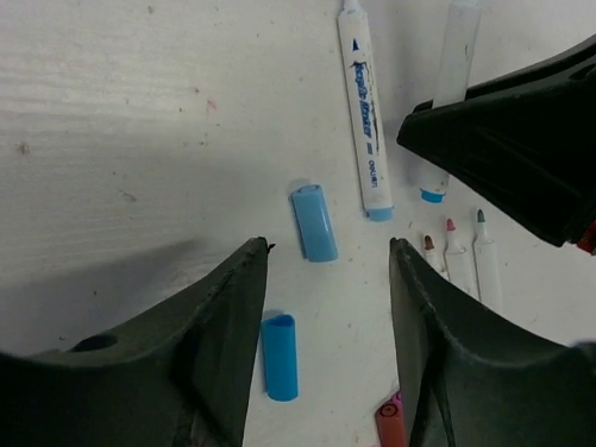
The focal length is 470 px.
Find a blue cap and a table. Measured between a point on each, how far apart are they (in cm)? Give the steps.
Blue cap: at (315, 222), depth ≈ 18.5 cm
Table: at (117, 61), depth ≈ 13.6 cm
Gap across the image ≈ 7.6 cm
Depth gap = 18.5 - 13.6 = 4.9 cm
Distance = √(gap across the image² + depth gap²) = √(7.6² + 4.9²) = 9.0 cm
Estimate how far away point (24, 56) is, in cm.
12.0
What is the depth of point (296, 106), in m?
0.184
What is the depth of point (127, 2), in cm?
13.8
